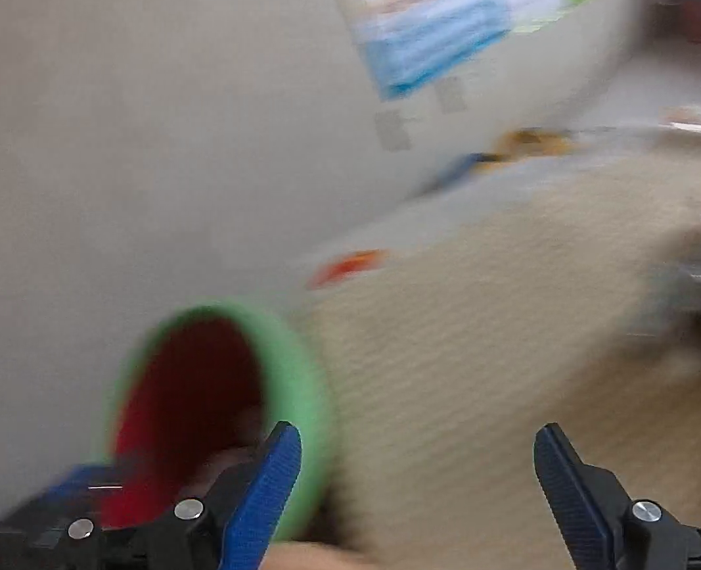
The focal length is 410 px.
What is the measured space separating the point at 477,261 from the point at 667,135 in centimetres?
25.5

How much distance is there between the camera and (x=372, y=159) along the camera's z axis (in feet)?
2.243

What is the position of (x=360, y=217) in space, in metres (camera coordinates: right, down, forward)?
(0.016, -0.120, 0.720)

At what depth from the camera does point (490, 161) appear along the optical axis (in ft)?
2.552

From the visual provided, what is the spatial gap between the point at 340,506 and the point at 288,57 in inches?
21.68

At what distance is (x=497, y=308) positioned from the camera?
263mm

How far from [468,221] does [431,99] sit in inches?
19.43

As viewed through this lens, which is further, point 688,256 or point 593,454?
point 688,256

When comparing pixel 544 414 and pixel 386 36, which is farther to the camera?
pixel 386 36

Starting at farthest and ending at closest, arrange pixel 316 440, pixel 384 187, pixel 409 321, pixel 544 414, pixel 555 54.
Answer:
pixel 555 54, pixel 384 187, pixel 409 321, pixel 316 440, pixel 544 414

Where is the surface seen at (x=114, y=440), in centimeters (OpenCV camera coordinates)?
(-23.6, 14.0, 32.3)

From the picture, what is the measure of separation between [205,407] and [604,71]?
158.6 cm

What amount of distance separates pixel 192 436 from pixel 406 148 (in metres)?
0.596

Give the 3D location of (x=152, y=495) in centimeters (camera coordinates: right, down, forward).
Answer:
(-21.2, 20.2, 33.5)

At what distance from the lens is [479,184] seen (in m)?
0.352

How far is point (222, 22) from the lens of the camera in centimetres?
43.0

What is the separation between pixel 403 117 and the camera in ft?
2.252

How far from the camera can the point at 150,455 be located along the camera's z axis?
352mm

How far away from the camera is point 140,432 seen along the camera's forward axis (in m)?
0.349

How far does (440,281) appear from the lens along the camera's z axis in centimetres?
29.7

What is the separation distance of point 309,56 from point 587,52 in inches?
40.91

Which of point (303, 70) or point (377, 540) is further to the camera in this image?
point (303, 70)

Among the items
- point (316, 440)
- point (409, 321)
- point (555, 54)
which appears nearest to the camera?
point (316, 440)
